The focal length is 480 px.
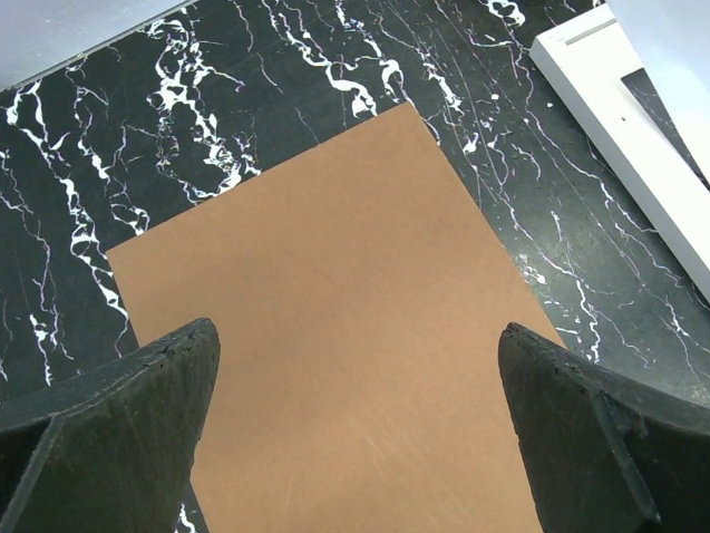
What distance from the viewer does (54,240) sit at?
437 millimetres

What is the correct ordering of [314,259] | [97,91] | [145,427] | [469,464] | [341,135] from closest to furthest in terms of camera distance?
1. [145,427]
2. [469,464]
3. [314,259]
4. [341,135]
5. [97,91]

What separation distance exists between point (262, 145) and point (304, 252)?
4.44 inches

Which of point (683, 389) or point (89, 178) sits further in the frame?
point (89, 178)

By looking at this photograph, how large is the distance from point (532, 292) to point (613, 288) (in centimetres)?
6.5

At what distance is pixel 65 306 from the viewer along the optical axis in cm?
41.8

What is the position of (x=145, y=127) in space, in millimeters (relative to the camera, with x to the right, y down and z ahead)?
(-199, -132, 461)

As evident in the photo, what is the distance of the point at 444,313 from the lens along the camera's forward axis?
15.09 inches

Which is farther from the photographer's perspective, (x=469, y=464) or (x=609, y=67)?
(x=609, y=67)

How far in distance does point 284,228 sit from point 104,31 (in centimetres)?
29.6

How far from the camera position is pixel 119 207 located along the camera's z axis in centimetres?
43.9

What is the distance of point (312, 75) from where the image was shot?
459 mm

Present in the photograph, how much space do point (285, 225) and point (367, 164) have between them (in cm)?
9.0

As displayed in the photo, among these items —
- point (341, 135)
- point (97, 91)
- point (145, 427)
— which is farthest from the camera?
point (97, 91)

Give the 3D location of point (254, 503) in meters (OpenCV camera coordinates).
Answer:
(-0.075, 0.177, 0.359)

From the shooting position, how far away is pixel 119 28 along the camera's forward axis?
0.497 metres

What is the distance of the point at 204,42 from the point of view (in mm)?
483

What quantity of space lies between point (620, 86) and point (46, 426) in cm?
46.5

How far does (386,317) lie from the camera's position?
387mm

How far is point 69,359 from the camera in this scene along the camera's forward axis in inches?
15.91

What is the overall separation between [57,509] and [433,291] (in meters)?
0.336

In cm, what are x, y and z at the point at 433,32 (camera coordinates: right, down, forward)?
(7.5, -22.4, 46.0)
